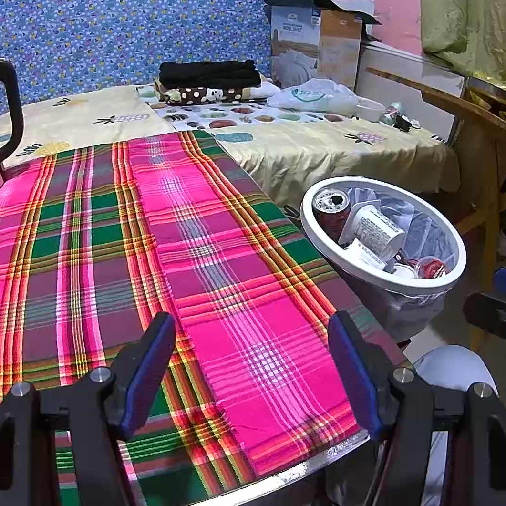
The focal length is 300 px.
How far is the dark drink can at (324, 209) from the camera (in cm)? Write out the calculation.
Physical size ≈ 4.6 cm
Opposite edges: (312, 204), (347, 219)
Apparent size = √((347 − 312)² + (219 − 204)²) = 38 px
Depth = focal length × physical size / apparent size = 300 × 4.6 / 38 = 36.3 cm
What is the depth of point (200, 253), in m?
0.287
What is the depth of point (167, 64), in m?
1.067
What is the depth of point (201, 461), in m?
0.136
